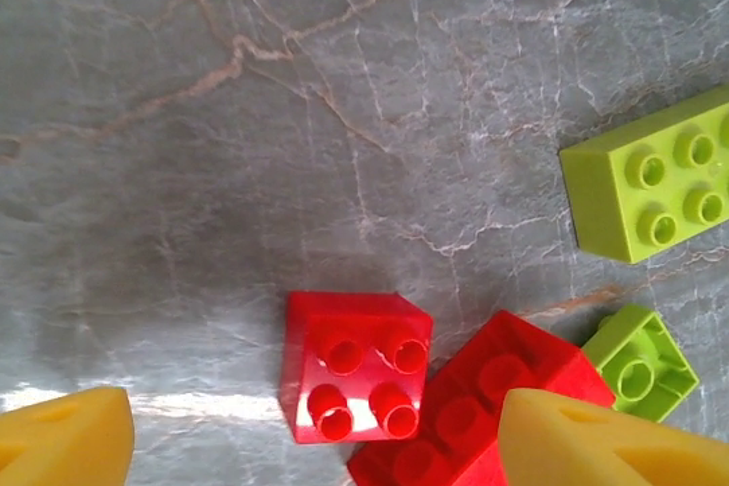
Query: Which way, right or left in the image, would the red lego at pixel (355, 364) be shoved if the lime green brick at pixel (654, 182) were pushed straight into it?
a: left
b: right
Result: a
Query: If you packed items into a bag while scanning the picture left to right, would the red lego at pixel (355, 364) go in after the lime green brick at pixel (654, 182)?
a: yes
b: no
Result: b
